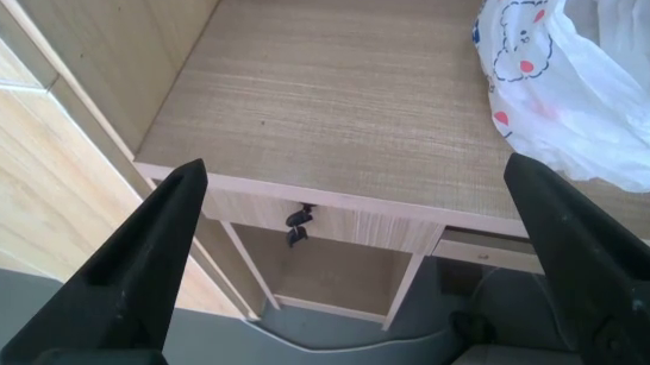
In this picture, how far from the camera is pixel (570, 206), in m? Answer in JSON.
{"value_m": 0.104}

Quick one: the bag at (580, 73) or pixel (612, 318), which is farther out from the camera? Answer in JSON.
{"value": "bag at (580, 73)"}

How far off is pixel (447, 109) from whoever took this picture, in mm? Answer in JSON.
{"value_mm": 411}

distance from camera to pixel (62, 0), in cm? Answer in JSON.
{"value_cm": 28.0}

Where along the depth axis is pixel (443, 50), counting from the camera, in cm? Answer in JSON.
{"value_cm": 46.1}

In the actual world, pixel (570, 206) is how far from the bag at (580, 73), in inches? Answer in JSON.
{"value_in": 8.9}

